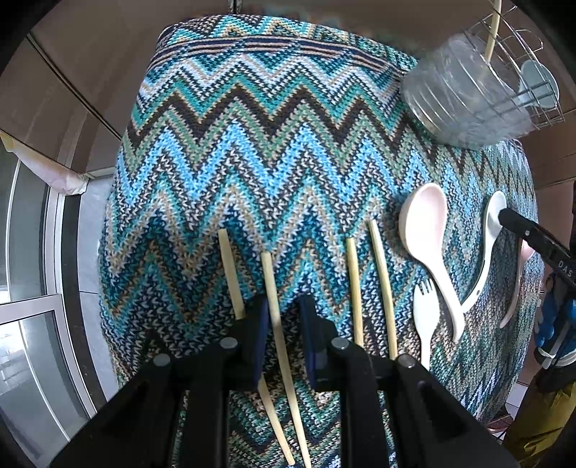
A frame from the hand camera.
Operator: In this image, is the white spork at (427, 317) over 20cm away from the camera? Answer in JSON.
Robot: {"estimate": false}
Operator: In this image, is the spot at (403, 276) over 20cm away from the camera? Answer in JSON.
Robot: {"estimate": false}
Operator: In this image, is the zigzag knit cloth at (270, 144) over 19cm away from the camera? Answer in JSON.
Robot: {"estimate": false}
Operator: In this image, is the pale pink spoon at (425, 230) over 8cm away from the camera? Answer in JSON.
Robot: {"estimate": true}
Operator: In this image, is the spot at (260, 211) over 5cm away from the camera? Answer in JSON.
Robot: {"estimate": true}
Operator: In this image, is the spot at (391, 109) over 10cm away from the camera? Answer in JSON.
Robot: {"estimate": true}
